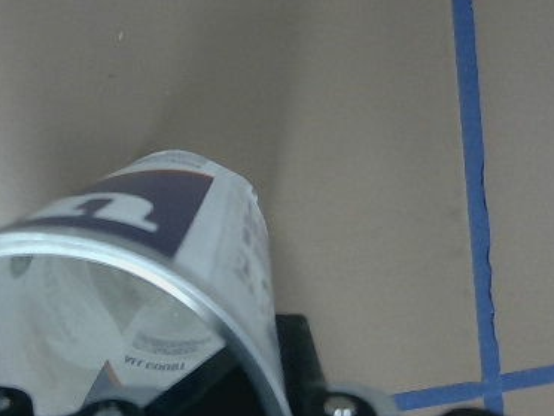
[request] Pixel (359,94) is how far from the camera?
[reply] 32.4 cm
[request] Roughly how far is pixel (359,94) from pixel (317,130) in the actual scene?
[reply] 2.5 cm
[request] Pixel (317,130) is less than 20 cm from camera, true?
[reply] nope
